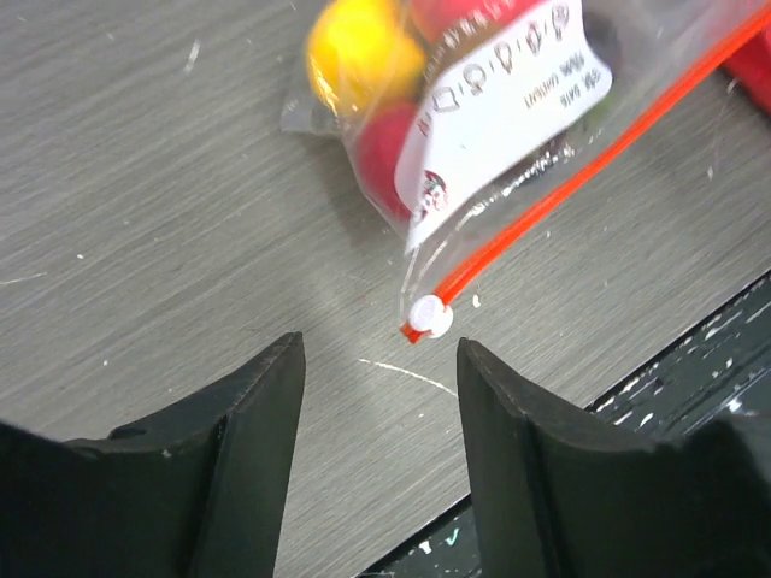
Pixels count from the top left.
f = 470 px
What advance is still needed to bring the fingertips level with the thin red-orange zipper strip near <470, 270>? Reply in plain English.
46 mm more.
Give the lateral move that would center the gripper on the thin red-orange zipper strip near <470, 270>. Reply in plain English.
Roughly 36 mm right.
